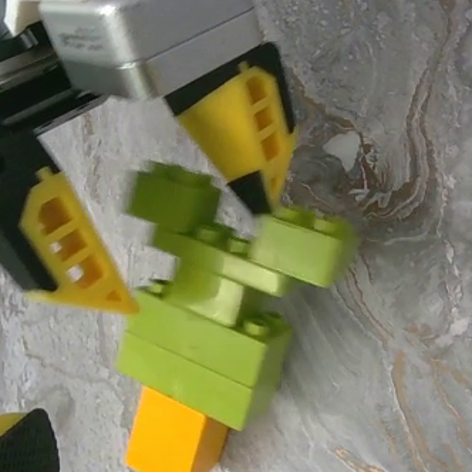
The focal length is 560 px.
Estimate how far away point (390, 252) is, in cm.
25.5
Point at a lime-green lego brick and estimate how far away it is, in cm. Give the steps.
Position in the image: (174, 198)
Edge pixels: (132, 187), (216, 209)
Span in the image = √((216 - 132)² + (209 - 187)²) = 87 px
Actual span ≈ 3.6 cm
Distance = focal length · actual span / span in the image = 560 · 3.6 / 87 = 23.2 cm
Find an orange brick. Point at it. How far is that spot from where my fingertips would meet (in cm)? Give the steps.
Where the fingertips would meet: pixel (278, 434), depth ≈ 9.3 cm
Orange brick: pixel (177, 444), depth ≈ 23.3 cm
Forward = object depth - fingertip depth = 23.3 - 9.3 = 14.0 cm
Right of the fingertips ≈ -4.1 cm
Down from the fingertips ≈ 5.8 cm
Total distance = √(forward² + right² + down²) = √(14.0² + (-4.1)² + 5.8²) = 15.7 cm
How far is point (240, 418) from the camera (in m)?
0.219
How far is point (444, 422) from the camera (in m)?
0.222
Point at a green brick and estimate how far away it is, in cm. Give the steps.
Position in the image: (199, 387)
Edge pixels: (118, 362), (267, 404)
Span in the image = √((267 - 118)² + (404 - 362)²) = 155 px
Actual span ≈ 6.6 cm
Distance = focal length · actual span / span in the image = 560 · 6.6 / 155 = 23.8 cm
